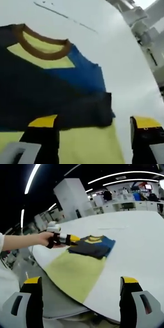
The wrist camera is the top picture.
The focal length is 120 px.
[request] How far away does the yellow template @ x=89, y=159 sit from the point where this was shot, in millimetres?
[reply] Around 193 millimetres
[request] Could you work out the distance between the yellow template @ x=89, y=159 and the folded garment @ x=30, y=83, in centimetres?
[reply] Around 18 centimetres
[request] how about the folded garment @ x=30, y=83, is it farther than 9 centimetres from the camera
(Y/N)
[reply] Y
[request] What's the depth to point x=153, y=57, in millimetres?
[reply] Around 4082 millimetres
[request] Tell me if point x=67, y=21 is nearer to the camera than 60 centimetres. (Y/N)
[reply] Y
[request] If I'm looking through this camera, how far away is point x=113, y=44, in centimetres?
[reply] Around 49 centimetres
